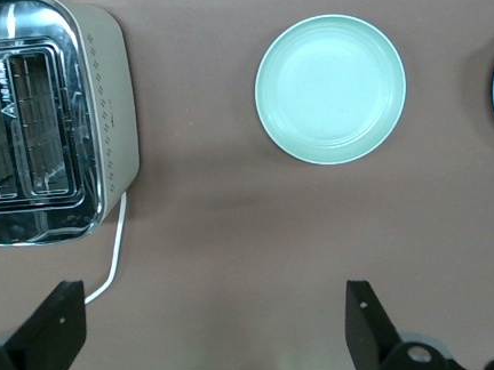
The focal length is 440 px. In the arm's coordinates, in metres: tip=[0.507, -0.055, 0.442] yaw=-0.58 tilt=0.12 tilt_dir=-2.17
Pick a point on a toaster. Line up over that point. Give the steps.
Toaster: pixel (26, 69)
Spot straight below the gripper: (237, 98)
Gap right in the picture ≈ -0.200 m
Gap up in the picture ≈ 0.060 m
Picture right, in the arm's axes = (cos(yaw), sin(yaw)) = (cos(-0.58), sin(-0.58)) = (0.836, -0.548)
Picture up, in the arm's axes = (-sin(yaw), cos(yaw)) = (0.548, 0.836)
Move = gap right * picture right + gap up * picture up = -0.200 * (0.836, -0.548) + 0.060 * (0.548, 0.836) = (-0.134, 0.160) m
Target = tip + move = (0.507, -0.055) + (-0.134, 0.160) = (0.373, 0.105) m
Distance to move = sqrt((-0.134)^2 + 0.160^2) = 0.209 m
Already lined up (within 0.02 m)? 0.209 >= 0.02, so no
